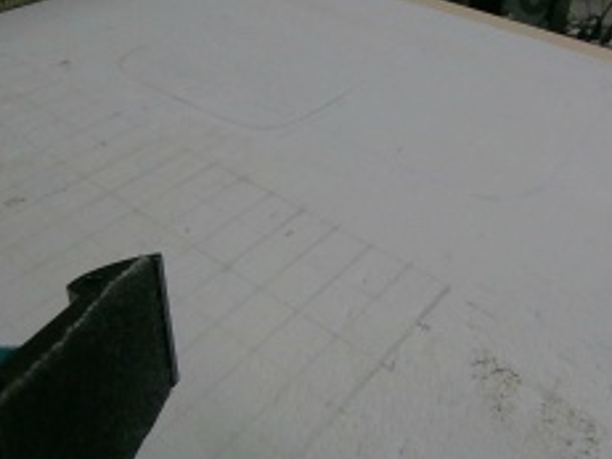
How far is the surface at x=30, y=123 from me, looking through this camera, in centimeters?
Somewhere near 33.3 centimeters.
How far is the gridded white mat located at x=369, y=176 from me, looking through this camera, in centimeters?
Somewhere near 28.8 centimeters.
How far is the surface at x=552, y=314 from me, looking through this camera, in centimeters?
Somewhere near 21.5 centimeters.
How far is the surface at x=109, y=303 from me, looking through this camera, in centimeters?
Somewhere near 7.7 centimeters.
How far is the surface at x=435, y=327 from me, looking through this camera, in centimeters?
Somewhere near 21.3 centimeters.
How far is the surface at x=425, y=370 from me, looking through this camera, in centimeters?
Somewhere near 19.8 centimeters.
